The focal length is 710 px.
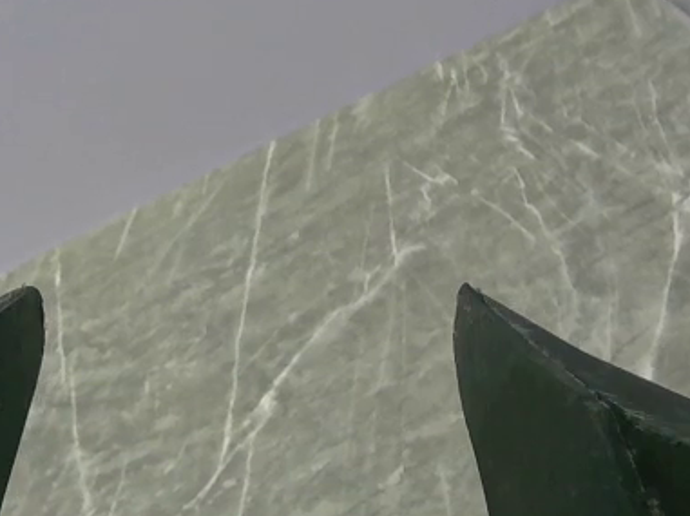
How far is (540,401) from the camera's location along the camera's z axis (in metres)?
0.104

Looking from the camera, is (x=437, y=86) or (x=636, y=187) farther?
(x=437, y=86)

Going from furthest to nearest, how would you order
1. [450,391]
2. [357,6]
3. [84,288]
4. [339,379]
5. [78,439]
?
[84,288]
[357,6]
[78,439]
[339,379]
[450,391]

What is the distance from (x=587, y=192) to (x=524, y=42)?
0.600 ft

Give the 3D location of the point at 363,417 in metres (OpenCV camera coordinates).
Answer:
(0.010, 0.095, 0.434)

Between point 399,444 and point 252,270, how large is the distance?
195 millimetres

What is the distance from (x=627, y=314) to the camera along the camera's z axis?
412 mm

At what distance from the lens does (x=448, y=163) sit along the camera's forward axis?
54.2cm

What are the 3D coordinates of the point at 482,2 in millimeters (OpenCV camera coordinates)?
(115, -214, 601)

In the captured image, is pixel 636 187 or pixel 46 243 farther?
pixel 46 243

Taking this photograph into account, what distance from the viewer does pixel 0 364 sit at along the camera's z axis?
12.4 cm

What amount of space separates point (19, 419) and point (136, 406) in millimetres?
392

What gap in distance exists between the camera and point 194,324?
0.538m

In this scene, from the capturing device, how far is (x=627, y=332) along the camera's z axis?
40.5 centimetres

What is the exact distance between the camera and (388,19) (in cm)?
59.4

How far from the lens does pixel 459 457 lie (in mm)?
397

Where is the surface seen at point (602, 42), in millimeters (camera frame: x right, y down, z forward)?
(196, -166, 560)

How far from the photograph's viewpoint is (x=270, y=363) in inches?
19.20

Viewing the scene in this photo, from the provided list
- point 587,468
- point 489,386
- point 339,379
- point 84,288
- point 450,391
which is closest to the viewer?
point 587,468

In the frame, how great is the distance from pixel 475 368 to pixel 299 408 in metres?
0.330

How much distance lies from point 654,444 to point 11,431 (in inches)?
4.26

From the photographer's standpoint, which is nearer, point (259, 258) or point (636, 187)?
point (636, 187)

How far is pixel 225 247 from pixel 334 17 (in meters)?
0.211
